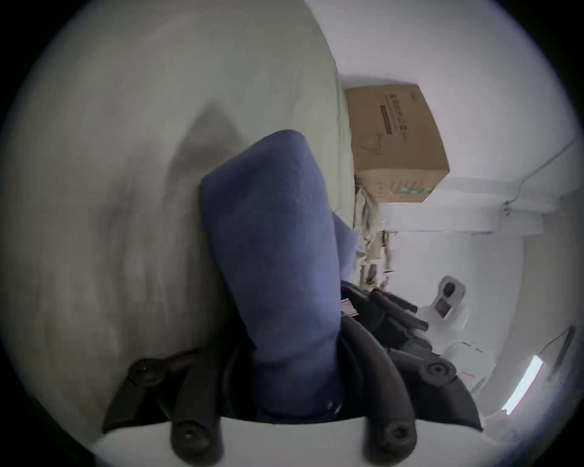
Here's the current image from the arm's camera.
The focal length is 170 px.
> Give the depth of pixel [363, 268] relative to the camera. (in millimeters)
Around 1208 millimeters.
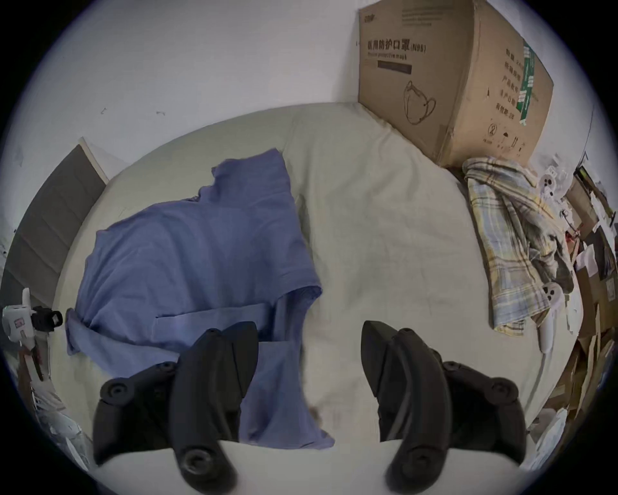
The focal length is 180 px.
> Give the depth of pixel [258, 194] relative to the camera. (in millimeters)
Around 273 millimeters.
